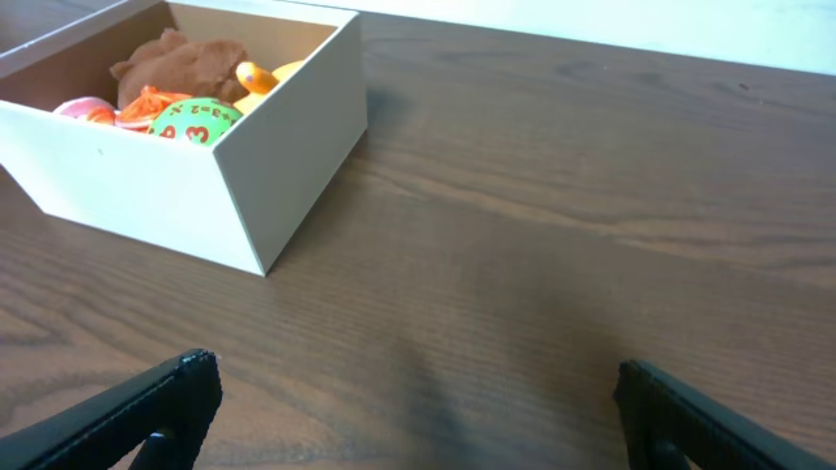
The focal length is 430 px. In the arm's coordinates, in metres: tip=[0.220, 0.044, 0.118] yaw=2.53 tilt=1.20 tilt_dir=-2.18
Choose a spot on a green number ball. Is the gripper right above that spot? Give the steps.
Green number ball: at (196, 119)
Where the gripper would land: below the picture
Offset right in the picture ≈ -0.120 m
Offset up in the picture ≈ 0.164 m
Picture right, in the arm's axes = (cos(yaw), sin(yaw)) = (cos(2.53), sin(2.53)) = (-0.819, 0.574)
Picture up, in the arm's axes = (-sin(yaw), cos(yaw)) = (-0.574, -0.819)
Move = offset right * picture right + offset up * picture up = -0.120 * (-0.819, 0.574) + 0.164 * (-0.574, -0.819) = (0.004, -0.203) m
Goal = tip + move = (0.220, 0.044) + (0.004, -0.203) = (0.224, -0.159) m
Distance to move = sqrt(0.004^2 + (-0.203)^2) = 0.203 m
Lined up (within 0.02 m)? 0.203 >= 0.02, so no
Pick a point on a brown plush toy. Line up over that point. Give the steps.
Brown plush toy: at (173, 64)
Where the gripper would land: below the picture
Offset right in the picture ≈ -0.174 m
Offset up in the picture ≈ 0.254 m
Picture right, in the arm's axes = (cos(yaw), sin(yaw)) = (cos(2.53), sin(2.53)) = (-0.819, 0.574)
Picture up, in the arm's axes = (-sin(yaw), cos(yaw)) = (-0.574, -0.819)
Move = offset right * picture right + offset up * picture up = -0.174 * (-0.819, 0.574) + 0.254 * (-0.574, -0.819) = (-0.003, -0.308) m
Goal = tip + move = (0.220, 0.044) + (-0.003, -0.308) = (0.217, -0.264) m
Distance to move = sqrt((-0.003)^2 + (-0.308)^2) = 0.308 m
Lined up already (within 0.02 m)? 0.308 >= 0.02, so no
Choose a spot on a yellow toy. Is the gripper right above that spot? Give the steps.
Yellow toy: at (256, 78)
Where the gripper would land: below the picture
Offset right in the picture ≈ -0.109 m
Offset up in the picture ≈ 0.232 m
Picture right, in the arm's axes = (cos(yaw), sin(yaw)) = (cos(2.53), sin(2.53)) = (-0.819, 0.574)
Picture up, in the arm's axes = (-sin(yaw), cos(yaw)) = (-0.574, -0.819)
Move = offset right * picture right + offset up * picture up = -0.109 * (-0.819, 0.574) + 0.232 * (-0.574, -0.819) = (-0.044, -0.253) m
Goal = tip + move = (0.220, 0.044) + (-0.044, -0.253) = (0.176, -0.209) m
Distance to move = sqrt((-0.044)^2 + (-0.253)^2) = 0.257 m
Lined up (within 0.02 m)? 0.257 >= 0.02, so no
